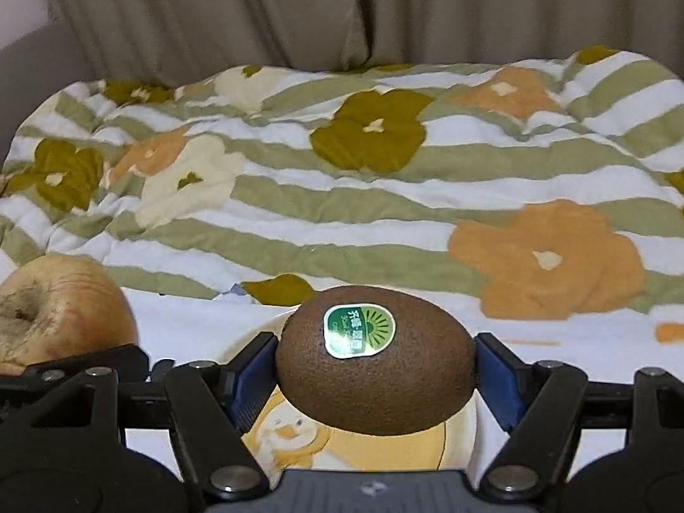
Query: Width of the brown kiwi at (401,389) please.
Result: Approximately 0.056 m.
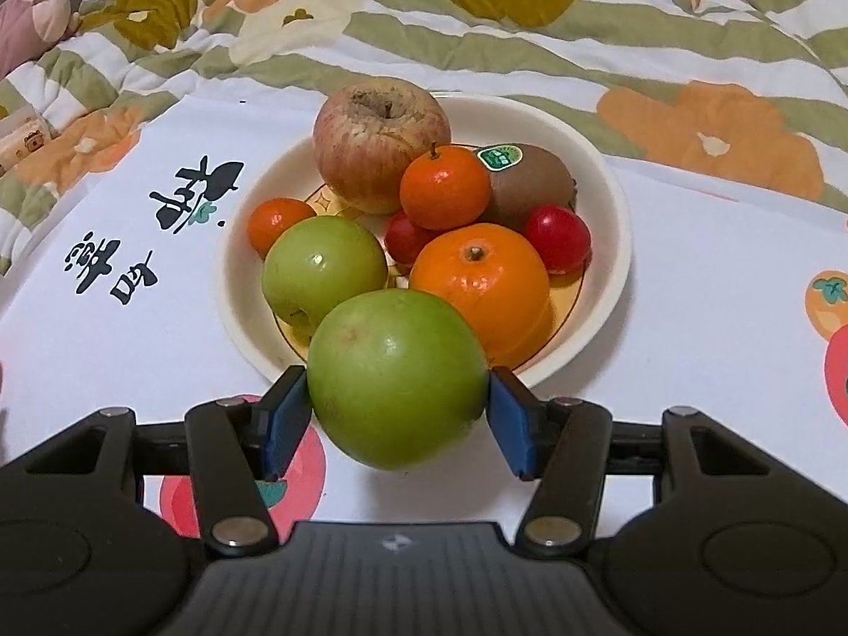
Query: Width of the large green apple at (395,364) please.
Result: Approximately 0.045 m.
